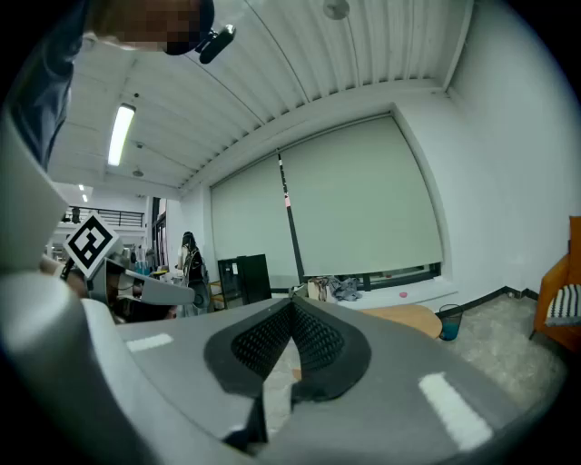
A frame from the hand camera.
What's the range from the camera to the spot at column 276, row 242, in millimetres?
1931
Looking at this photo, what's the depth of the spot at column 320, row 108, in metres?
1.401
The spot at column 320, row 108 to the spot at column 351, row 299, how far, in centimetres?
230.5
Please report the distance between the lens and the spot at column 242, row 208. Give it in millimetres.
2252
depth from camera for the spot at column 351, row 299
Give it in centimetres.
128.2
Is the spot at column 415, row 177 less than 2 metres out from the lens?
Yes.
